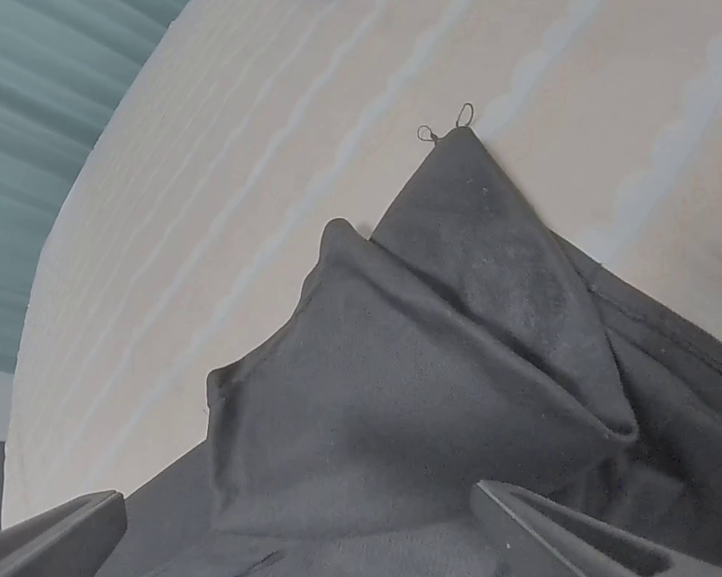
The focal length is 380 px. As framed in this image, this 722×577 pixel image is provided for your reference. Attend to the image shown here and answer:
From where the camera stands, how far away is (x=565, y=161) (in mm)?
149

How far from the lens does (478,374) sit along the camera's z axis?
0.123 m

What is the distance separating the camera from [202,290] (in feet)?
0.916

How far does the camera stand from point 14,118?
3.362ft

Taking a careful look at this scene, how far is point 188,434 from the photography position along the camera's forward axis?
23.2 centimetres

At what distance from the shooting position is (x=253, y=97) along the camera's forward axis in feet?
1.109

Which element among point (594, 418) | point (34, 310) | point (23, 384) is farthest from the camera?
point (34, 310)

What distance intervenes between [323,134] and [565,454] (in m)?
0.227

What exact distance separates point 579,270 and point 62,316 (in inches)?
29.92

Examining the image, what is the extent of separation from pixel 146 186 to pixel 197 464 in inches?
16.07

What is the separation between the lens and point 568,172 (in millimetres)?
148

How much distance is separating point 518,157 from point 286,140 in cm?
17.6

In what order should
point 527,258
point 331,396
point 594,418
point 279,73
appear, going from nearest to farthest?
point 594,418
point 527,258
point 331,396
point 279,73

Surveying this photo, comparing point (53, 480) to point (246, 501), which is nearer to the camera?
point (246, 501)

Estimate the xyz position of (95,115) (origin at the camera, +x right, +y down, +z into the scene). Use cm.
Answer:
(-101.9, -70.9, 120.5)

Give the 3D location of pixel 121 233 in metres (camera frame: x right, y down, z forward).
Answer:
(-0.331, -0.081, 0.465)

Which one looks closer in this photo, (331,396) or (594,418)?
(594,418)

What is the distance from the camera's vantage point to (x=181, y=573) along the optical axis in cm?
17.2

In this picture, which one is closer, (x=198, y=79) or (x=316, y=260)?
(x=316, y=260)

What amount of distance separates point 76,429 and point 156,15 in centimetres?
143.2

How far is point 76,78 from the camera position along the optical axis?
1072 mm

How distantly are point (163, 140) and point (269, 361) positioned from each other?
453 millimetres

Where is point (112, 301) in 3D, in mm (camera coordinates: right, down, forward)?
(-305, 14, 406)
